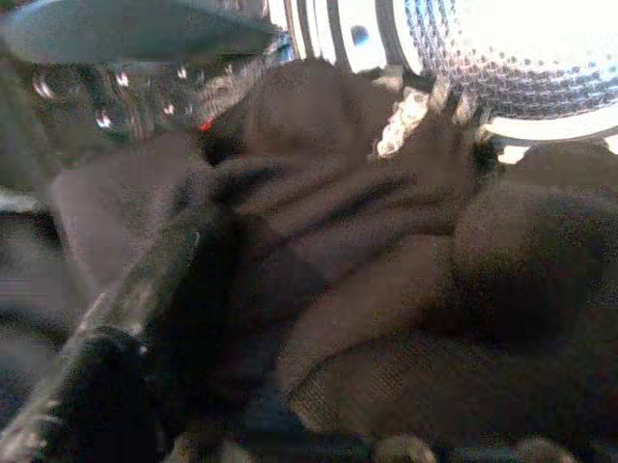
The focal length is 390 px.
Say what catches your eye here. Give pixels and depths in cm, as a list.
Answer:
- drum [501,58]: 45.0 cm

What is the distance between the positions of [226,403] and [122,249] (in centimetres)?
4.5

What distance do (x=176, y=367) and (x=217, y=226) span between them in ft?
0.099

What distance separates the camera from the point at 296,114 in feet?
0.415

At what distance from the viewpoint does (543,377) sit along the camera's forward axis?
65mm

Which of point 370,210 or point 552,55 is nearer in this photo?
point 370,210

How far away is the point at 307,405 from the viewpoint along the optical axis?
69 mm

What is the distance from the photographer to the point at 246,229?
0.310ft

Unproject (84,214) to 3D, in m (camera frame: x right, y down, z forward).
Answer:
(-0.057, -0.003, 0.097)

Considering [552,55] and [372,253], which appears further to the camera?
[552,55]

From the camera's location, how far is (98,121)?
0.302m

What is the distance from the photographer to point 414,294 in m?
0.077

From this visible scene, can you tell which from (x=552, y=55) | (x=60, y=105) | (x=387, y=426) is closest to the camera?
(x=387, y=426)

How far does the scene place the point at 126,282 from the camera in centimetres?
6.3

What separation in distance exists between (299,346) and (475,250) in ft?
0.128

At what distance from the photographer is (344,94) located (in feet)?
0.439

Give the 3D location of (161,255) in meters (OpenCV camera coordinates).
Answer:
(-0.025, 0.005, 0.067)

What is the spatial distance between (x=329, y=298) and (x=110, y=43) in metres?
0.290
